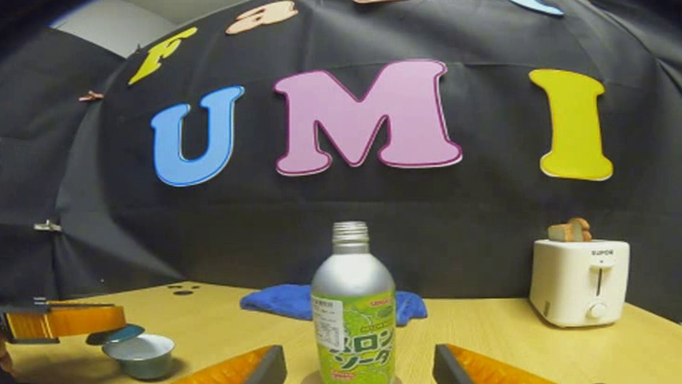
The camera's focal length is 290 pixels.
Of the surface at x=362, y=74 and the surface at x=196, y=121, which lies nearer to the camera?
Answer: The surface at x=362, y=74.
Quick one: depth of the surface at x=362, y=64 in inches? Round it.
Answer: 23 inches.
Not the pixel distance, the real one: how far is the surface at x=362, y=74 from the surface at x=196, y=121 in inches? Round it.
Answer: 18 inches.
How far is the surface at x=290, y=110 to the surface at x=362, y=64 in inches? Round it.
Answer: 8 inches.
Give the depth of the surface at x=128, y=258 relative to the camera. I need it in inches. Round it.
Answer: 27 inches.
